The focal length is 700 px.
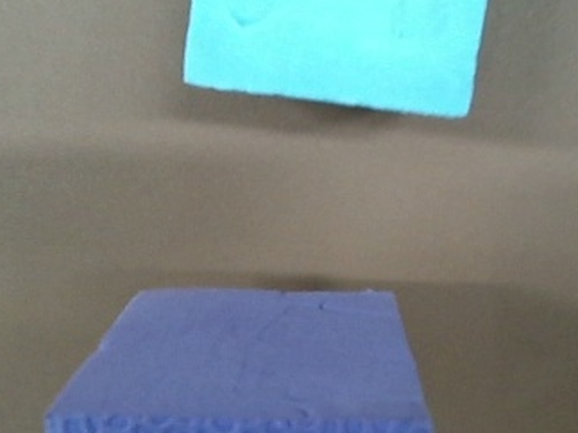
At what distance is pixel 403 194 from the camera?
20.2 cm

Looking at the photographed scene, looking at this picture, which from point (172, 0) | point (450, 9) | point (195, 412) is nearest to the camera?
point (195, 412)

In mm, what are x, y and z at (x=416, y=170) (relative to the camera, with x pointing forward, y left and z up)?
(200, -37, 13)

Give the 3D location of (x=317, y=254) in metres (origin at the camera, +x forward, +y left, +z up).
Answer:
(0.208, -0.009, -0.012)

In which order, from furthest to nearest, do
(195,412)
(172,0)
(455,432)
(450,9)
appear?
1. (455,432)
2. (172,0)
3. (450,9)
4. (195,412)

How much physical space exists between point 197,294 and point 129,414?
60mm

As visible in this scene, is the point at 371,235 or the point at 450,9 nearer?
the point at 450,9

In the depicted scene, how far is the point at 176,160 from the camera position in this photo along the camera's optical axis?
0.674ft

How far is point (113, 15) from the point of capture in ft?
0.645

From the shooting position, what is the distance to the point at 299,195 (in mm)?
204

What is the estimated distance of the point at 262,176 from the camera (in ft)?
0.669

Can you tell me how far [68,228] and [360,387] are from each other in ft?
0.428

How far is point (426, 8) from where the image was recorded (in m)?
0.132

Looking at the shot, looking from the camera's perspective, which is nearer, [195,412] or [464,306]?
[195,412]

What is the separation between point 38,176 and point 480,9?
140mm

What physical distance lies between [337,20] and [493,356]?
12.4 cm

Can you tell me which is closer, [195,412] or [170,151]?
[195,412]

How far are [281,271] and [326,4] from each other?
0.096 meters

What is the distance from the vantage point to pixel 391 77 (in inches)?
5.37

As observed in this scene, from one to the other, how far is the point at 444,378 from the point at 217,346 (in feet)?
0.355

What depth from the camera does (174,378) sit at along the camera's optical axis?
0.116m

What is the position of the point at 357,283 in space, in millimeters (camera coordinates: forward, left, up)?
(209, -21, -20)

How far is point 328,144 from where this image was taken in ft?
0.655
